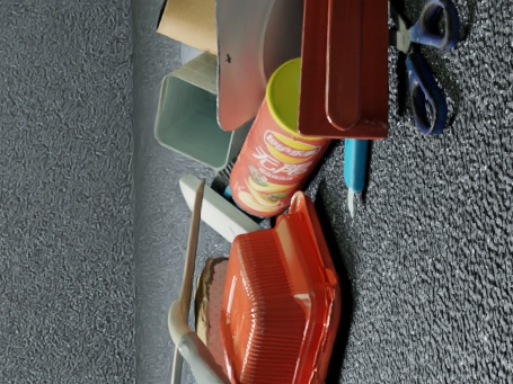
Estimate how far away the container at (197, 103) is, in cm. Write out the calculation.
Edges: (207, 53), (207, 166)
Actual span across the view ≈ 12.2 cm
Span in pixels = 166 − 53 = 113 px
Focal length ≈ 1030 px
Depth = focal length × actual span ÷ span in pixels = 1030 × 12.2 ÷ 113 = 111.2 cm
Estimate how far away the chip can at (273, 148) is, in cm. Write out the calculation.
Edges: (299, 58), (239, 208)
Actual span across the view ≈ 14.4 cm
Span in pixels = √((299 − 239)² + (208 − 58)²) = 162 px
Depth = focal length × actual span ÷ span in pixels = 1030 × 14.4 ÷ 162 = 91.6 cm
